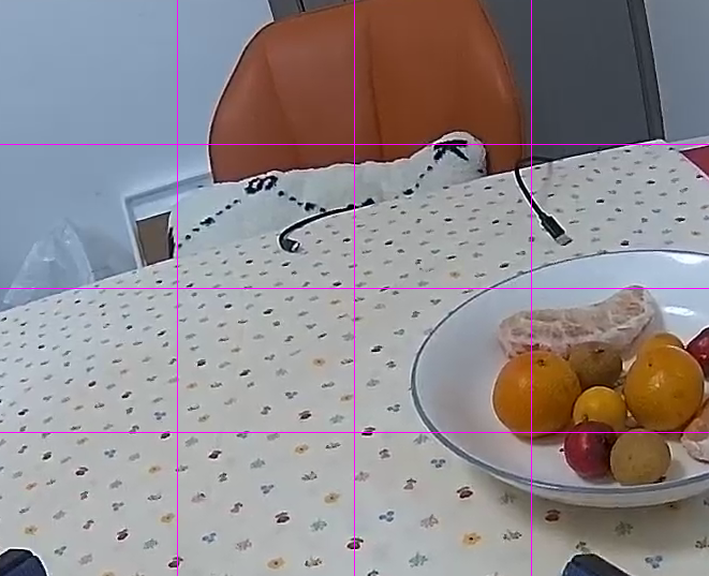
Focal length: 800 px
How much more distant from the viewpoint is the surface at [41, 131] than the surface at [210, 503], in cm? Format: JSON {"result_cm": 151.1}
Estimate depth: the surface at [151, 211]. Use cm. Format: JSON {"result_cm": 198.2}
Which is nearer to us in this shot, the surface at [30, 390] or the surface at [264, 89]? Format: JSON {"result": "surface at [30, 390]"}
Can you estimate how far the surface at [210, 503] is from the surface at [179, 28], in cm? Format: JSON {"result_cm": 165.6}
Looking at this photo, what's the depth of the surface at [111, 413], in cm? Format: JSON {"result_cm": 52.1}
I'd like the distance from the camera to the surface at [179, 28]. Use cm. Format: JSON {"result_cm": 184.1}
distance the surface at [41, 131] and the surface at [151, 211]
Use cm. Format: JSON {"result_cm": 36.0}
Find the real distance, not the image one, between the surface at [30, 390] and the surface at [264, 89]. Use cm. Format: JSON {"result_cm": 71.6}
